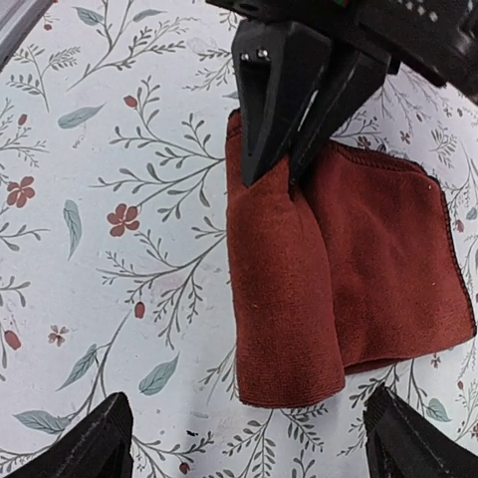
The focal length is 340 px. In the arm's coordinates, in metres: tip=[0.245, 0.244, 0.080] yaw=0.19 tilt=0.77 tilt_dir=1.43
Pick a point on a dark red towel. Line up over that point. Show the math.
Dark red towel: pixel (349, 286)
Spot straight below the gripper: (206, 380)
Gap right in the picture ≈ 0.074 m
Gap up in the picture ≈ 0.047 m
Picture right, in the arm's axes = (cos(yaw), sin(yaw)) = (cos(0.19), sin(0.19)) = (0.982, 0.189)
Picture up, in the arm's axes = (-sin(yaw), cos(yaw)) = (-0.189, 0.982)
Move = gap right × picture right + gap up × picture up = 0.074 × (0.982, 0.189) + 0.047 × (-0.189, 0.982) = (0.064, 0.060) m
Goal = tip + move = (0.245, 0.244) + (0.064, 0.060) = (0.309, 0.304) m
Length of the move = √(0.064² + 0.060²) = 0.088 m
Lined up to begin with (within 0.02 m)? 0.088 ≥ 0.02, so no
